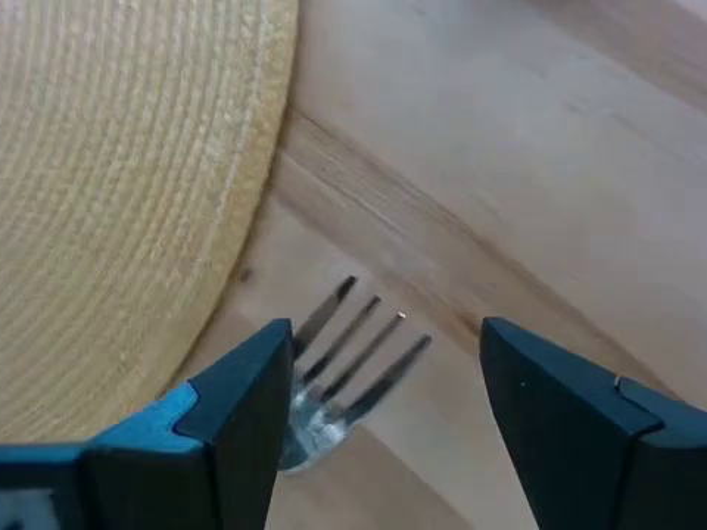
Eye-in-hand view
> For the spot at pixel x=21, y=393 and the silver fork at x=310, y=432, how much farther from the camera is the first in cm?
Approx. 2.0 centimetres
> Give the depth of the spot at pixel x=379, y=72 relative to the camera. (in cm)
Approx. 12.8 centimetres
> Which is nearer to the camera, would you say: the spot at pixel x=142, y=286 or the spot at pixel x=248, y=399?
The spot at pixel x=248, y=399
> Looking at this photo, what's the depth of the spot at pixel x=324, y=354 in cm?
Approx. 13.1 centimetres
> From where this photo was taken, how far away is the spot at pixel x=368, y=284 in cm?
Approx. 12.9 centimetres
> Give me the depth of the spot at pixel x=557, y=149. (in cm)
Approx. 11.8 centimetres
